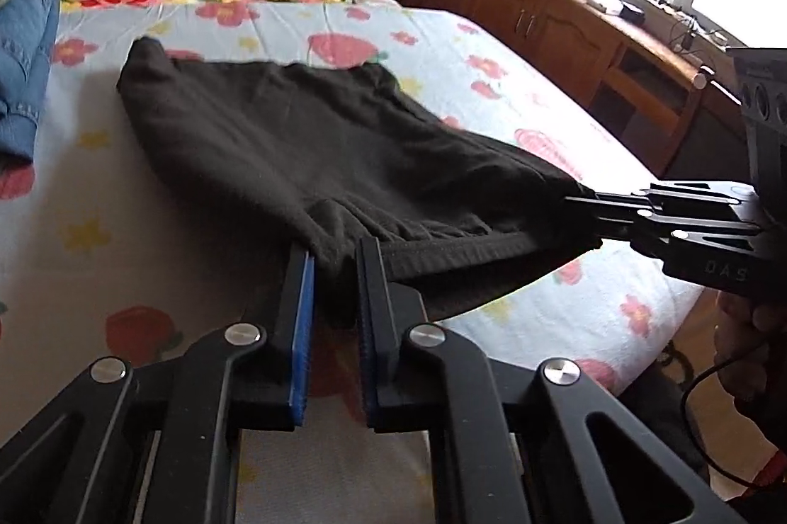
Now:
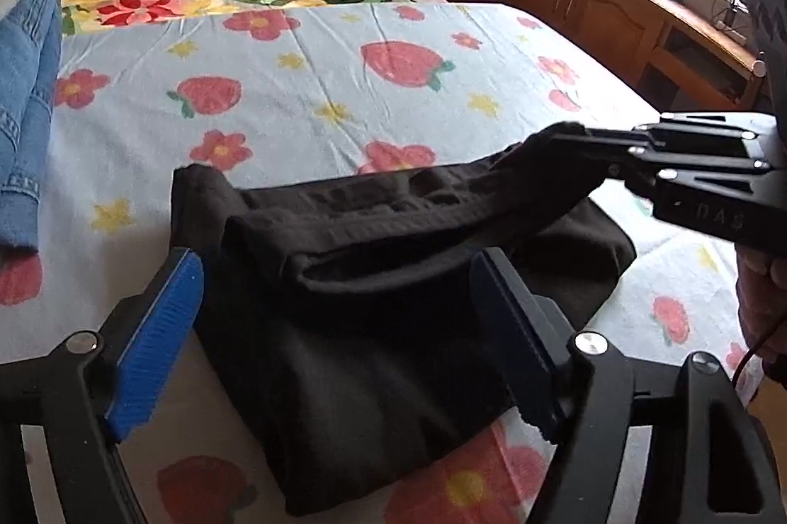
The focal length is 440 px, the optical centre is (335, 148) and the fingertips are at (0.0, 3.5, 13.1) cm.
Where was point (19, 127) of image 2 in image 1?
[29, 66]
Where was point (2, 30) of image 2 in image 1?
out of view
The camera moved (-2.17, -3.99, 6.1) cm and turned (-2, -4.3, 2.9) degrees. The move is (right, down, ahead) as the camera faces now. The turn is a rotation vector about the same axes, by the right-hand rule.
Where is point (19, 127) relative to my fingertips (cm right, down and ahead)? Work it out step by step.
In image 1: (29, 66)
Lens distortion: too large to triangulate
Depth ≈ 17.4 cm
Right of the camera ≈ -15.4 cm
Down from the camera ≈ -1.0 cm
Offset = (right, down, depth) − fingertips = (-15.4, -1.0, 17.4) − (0.0, 3.5, 13.1) = (-15.4, -4.5, 4.3) cm
Would the fingertips close on that exact spot? no
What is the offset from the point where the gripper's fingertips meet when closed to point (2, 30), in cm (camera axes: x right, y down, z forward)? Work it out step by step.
In image 1: out of view, so can't triangulate
Depth ≈ 17.8 cm
Right of the camera ≈ -17.7 cm
Down from the camera ≈ -6.3 cm
Offset = (right, down, depth) − fingertips = (-17.7, -6.3, 17.8) − (0.0, 3.5, 13.1) = (-17.7, -9.8, 4.7) cm
Would the fingertips close on that exact spot? no
